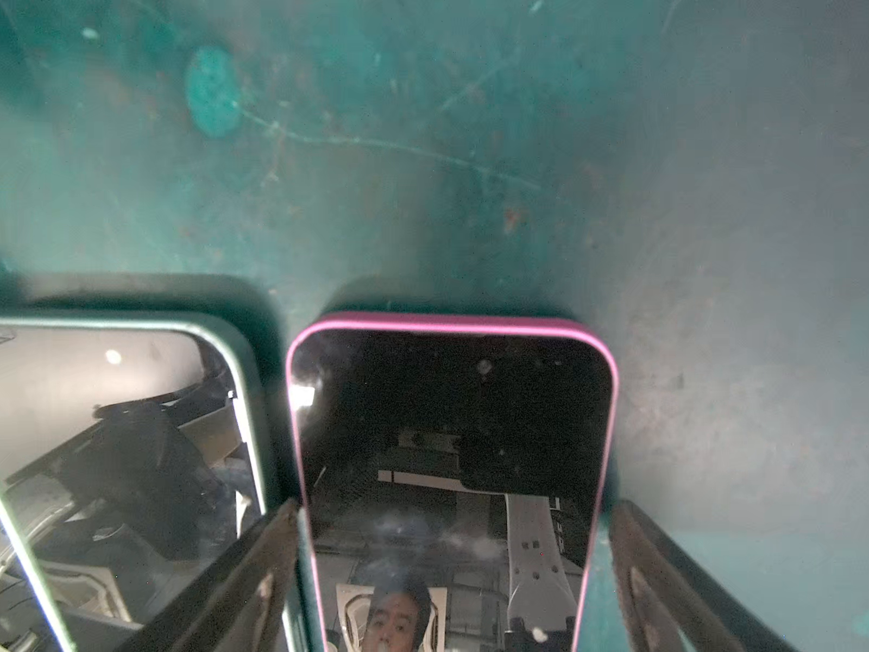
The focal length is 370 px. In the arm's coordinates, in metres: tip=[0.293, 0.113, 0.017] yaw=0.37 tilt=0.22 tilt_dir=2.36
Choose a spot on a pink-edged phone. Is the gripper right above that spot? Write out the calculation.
Pink-edged phone: at (455, 430)
Where the gripper would land: (449, 523)
Error right in the image ≈ 0.002 m
Error up in the image ≈ 0.026 m
Image right, in the arm's axes = (cos(yaw), sin(yaw)) = (cos(0.37), sin(0.37)) = (0.932, 0.362)
Image up, in the arm's axes = (-sin(yaw), cos(yaw)) = (-0.362, 0.932)
Move = error right × image right + error up × image up = 0.002 × (0.932, 0.362) + 0.026 × (-0.362, 0.932) = (-0.008, 0.025) m
Target = tip + move = (0.293, 0.113) + (-0.008, 0.025) = (0.285, 0.138) m
Distance to move = √((-0.008)² + 0.025²) = 0.026 m
Lined up (within 0.02 m)? 0.026 ≥ 0.02, so no
